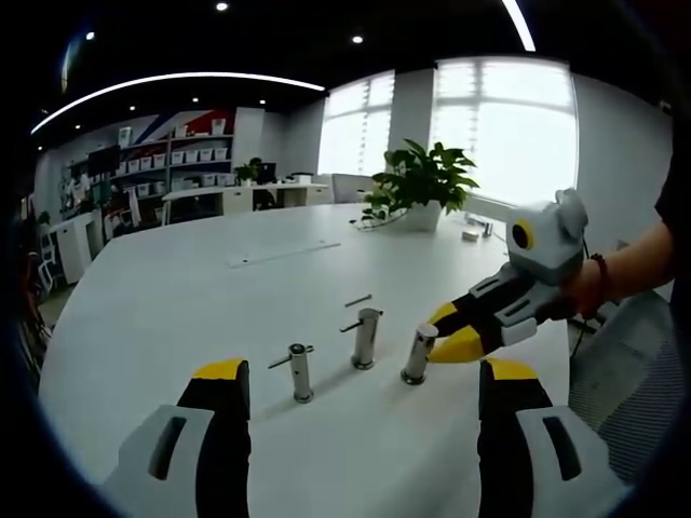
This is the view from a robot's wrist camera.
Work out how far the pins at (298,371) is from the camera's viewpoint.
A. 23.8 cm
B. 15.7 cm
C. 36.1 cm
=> B
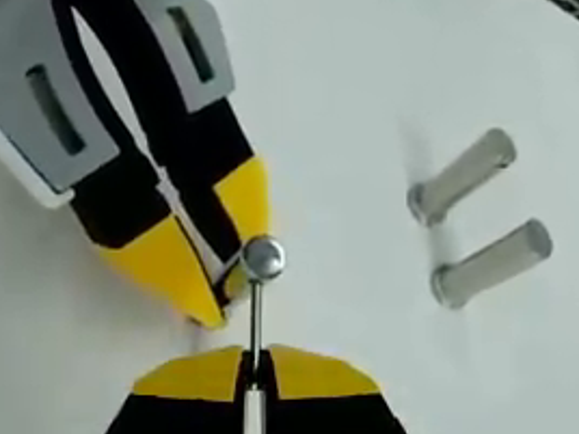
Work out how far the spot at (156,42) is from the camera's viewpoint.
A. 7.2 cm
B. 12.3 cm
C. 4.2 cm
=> B
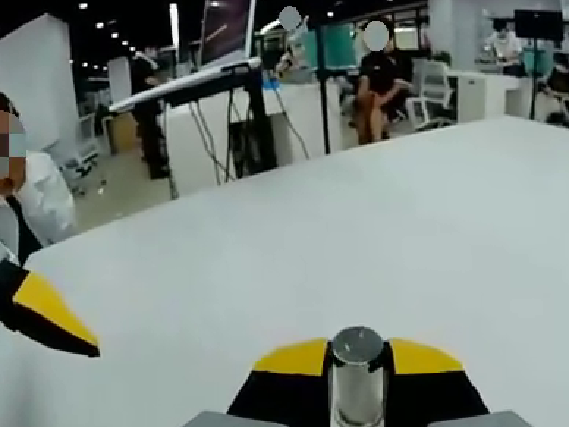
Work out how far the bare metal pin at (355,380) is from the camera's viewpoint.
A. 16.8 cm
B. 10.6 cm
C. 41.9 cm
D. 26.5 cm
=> B
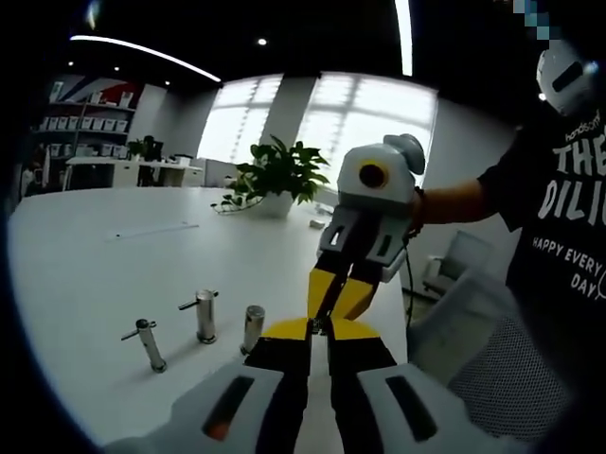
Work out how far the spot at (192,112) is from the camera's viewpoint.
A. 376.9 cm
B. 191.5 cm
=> A
